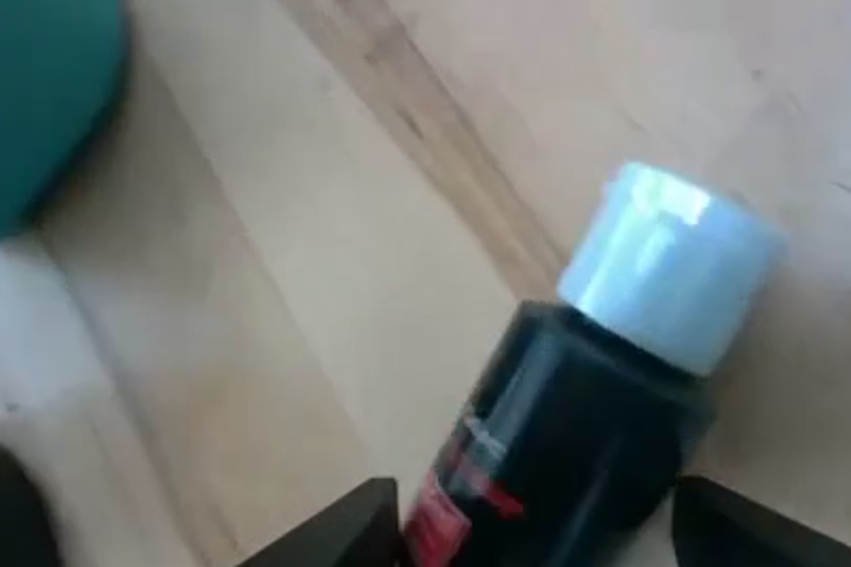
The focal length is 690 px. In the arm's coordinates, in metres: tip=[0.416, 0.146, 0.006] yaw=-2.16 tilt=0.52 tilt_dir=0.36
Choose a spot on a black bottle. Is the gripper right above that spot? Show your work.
Black bottle: pixel (587, 415)
Spot straight below the gripper: (541, 503)
Error right in the image ≈ 0.012 m
Error up in the image ≈ 0.016 m
Image right, in the arm's axes = (cos(yaw), sin(yaw)) = (cos(-2.16), sin(-2.16)) = (-0.556, -0.831)
Image up, in the arm's axes = (-sin(yaw), cos(yaw)) = (0.831, -0.556)
Move = error right · image right + error up · image up = 0.012 · (-0.556, -0.831) + 0.016 · (0.831, -0.556) = (0.007, -0.019) m
Goal = tip + move = (0.416, 0.146) + (0.007, -0.019) = (0.423, 0.127) m
Distance to move = √(0.007² + (-0.019)²) = 0.02025 m
Lined up (within 0.02 m)? 0.02025 ≥ 0.02, so no
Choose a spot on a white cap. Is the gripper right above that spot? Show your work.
White cap: pixel (676, 252)
Spot straight below the gripper: (541, 503)
Error right in the image ≈ 0.022 m
Error up in the image ≈ 0.037 m
Image right, in the arm's axes = (cos(yaw), sin(yaw)) = (cos(-2.16), sin(-2.16)) = (-0.556, -0.831)
Image up, in the arm's axes = (-sin(yaw), cos(yaw)) = (0.831, -0.556)
Move = error right · image right + error up · image up = 0.022 · (-0.556, -0.831) + 0.037 · (0.831, -0.556) = (0.019, -0.039) m
Goal = tip + move = (0.416, 0.146) + (0.019, -0.039) = (0.435, 0.107) m
Distance to move = √(0.019² + (-0.039)²) = 0.043 m
Lined up (within 0.02 m)? 0.043 ≥ 0.02, so no
